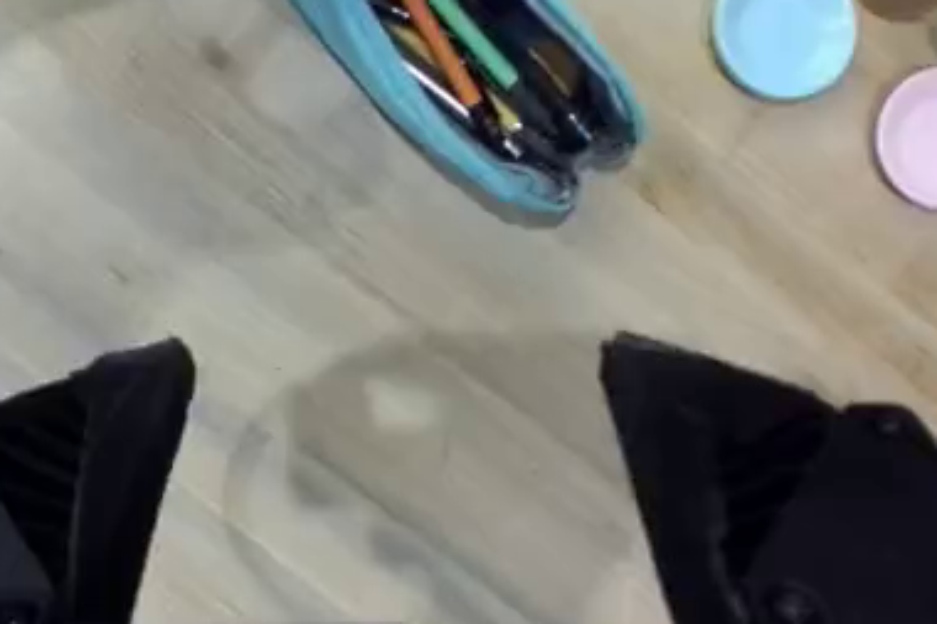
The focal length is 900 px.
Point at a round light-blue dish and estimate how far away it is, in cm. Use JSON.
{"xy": [782, 6], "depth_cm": 50.0}
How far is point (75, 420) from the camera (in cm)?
16.0
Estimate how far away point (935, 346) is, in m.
0.511
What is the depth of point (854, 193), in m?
0.510
